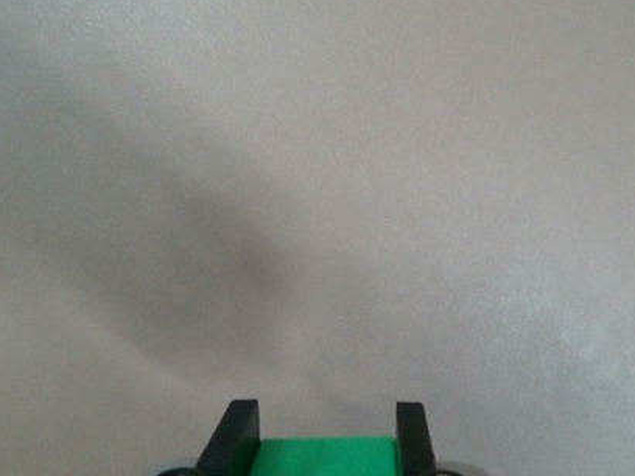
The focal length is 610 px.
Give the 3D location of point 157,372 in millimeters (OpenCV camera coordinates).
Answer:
(-61, 52, 240)

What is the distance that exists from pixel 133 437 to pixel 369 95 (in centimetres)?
16.2

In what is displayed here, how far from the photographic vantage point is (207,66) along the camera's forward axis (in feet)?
0.721

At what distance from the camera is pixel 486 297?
0.776ft

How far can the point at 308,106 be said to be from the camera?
0.223 meters

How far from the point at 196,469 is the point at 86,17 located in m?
0.164

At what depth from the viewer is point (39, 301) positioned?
0.767 feet

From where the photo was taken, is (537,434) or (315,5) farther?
(537,434)

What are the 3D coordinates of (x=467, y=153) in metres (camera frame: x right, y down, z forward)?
(0.058, -0.032, 0.227)

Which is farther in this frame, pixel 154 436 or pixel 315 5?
pixel 154 436

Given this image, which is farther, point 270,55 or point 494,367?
point 494,367

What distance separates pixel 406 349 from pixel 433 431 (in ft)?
0.126

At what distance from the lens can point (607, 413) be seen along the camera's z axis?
0.247 m

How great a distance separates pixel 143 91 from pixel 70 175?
0.134ft

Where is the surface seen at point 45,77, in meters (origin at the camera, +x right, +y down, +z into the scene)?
(-0.095, -0.057, 0.219)

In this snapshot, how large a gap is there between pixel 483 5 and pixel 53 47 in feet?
0.507

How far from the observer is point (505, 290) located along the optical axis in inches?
9.30

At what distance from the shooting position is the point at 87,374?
0.785 feet

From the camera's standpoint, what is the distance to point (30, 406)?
241 mm

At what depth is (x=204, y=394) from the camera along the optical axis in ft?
0.793

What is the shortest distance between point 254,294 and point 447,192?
0.276 feet
